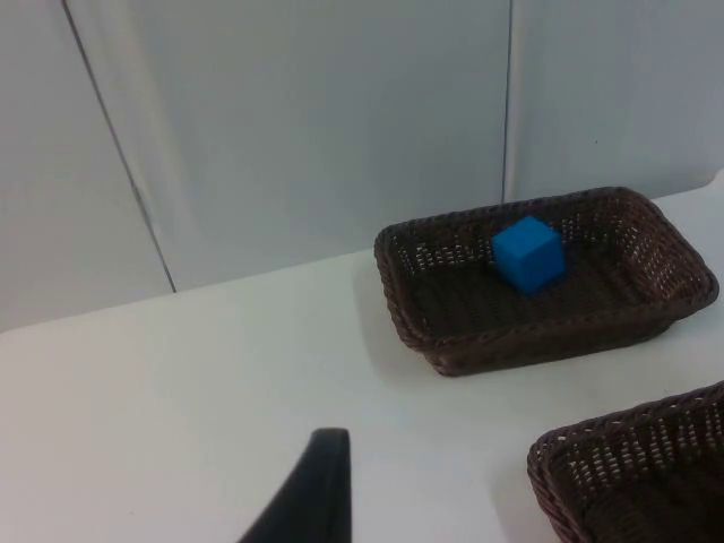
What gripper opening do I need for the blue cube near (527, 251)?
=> 7.1 cm
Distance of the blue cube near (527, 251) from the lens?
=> 68.1 cm
